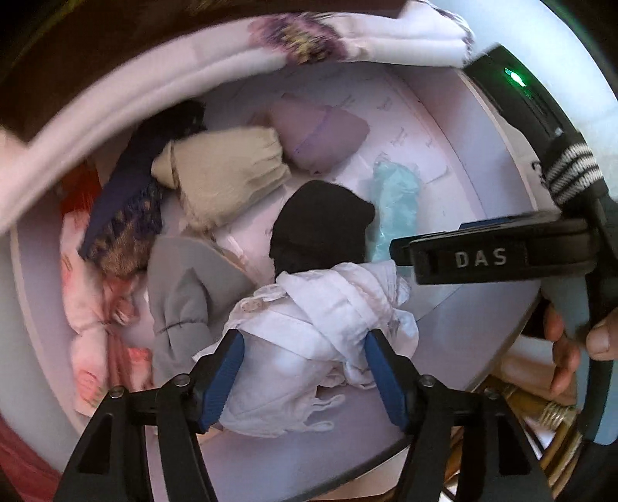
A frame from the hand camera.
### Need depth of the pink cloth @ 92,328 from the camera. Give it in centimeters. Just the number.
13.8

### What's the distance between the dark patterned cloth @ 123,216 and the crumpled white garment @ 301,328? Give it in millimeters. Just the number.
134

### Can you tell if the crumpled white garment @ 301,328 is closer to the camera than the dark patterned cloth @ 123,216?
Yes

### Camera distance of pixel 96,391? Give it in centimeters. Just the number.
12.0

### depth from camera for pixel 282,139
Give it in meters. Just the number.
0.188

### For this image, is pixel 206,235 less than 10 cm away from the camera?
No

